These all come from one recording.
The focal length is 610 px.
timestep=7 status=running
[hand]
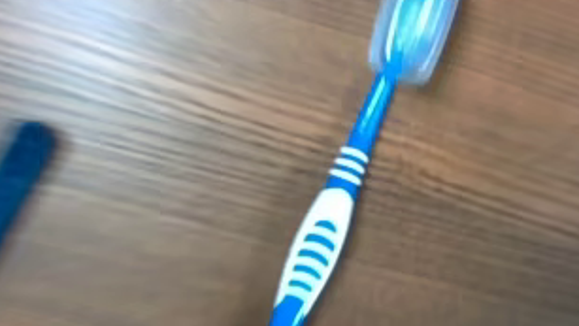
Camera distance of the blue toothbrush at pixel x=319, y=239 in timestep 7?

about 6.7 inches

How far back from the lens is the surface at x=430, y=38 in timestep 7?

about 6.3 inches

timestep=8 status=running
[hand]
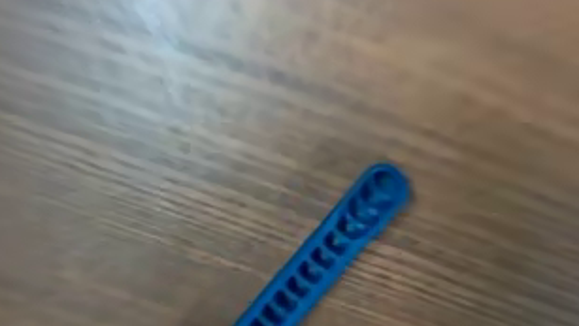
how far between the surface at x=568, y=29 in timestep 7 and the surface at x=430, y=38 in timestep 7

about 1.9 inches

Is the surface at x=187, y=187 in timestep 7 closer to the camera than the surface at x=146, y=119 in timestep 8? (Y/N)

N

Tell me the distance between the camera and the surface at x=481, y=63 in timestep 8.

about 5.4 inches

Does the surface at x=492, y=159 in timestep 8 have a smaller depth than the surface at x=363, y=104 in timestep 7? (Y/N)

Y

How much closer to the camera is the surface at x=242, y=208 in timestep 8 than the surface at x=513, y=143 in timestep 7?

1.5 inches

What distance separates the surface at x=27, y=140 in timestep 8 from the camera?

about 5.8 inches

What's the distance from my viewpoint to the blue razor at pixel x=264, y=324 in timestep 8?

about 5.6 inches

